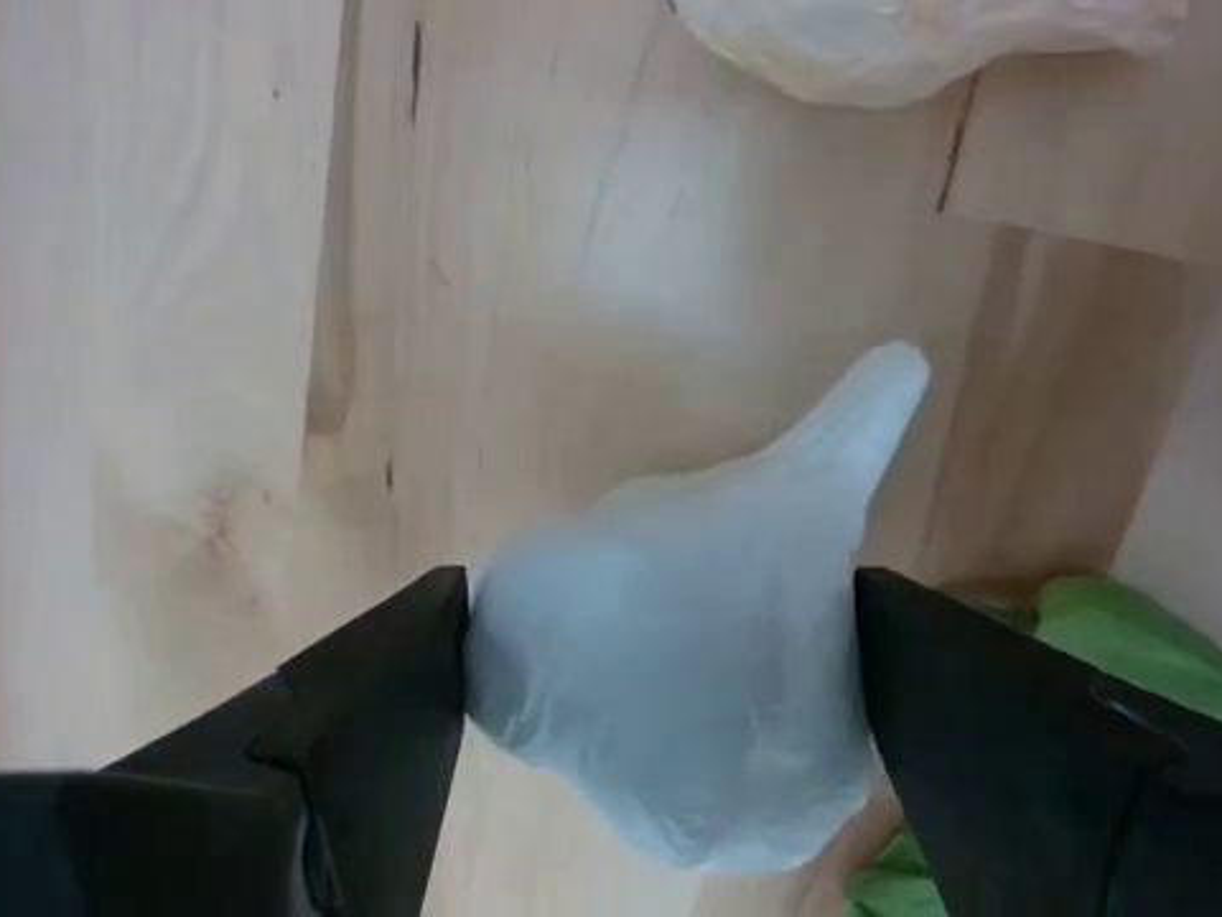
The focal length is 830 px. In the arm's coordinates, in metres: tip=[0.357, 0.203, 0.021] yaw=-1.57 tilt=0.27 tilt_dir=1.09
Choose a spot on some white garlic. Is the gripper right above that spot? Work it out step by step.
White garlic: at (693, 648)
Spot straight below the gripper: (662, 611)
Gap right in the picture ≈ 0.005 m
Gap up in the picture ≈ -0.001 m
Picture right, in the arm's axes = (cos(yaw), sin(yaw)) = (cos(-1.57), sin(-1.57)) = (0.001, -1.000)
Picture up, in the arm's axes = (-sin(yaw), cos(yaw)) = (1.000, 0.001)
Move = gap right * picture right + gap up * picture up = 0.005 * (0.001, -1.000) + (-0.001) * (1.000, 0.001) = (-0.001, -0.005) m
Target = tip + move = (0.357, 0.203) + (-0.001, -0.005) = (0.356, 0.198) m
Distance to move = sqrt((-0.001)^2 + (-0.005)^2) = 0.005 m
Lined up (within 0.02 m)? 0.005 < 0.02, so yes
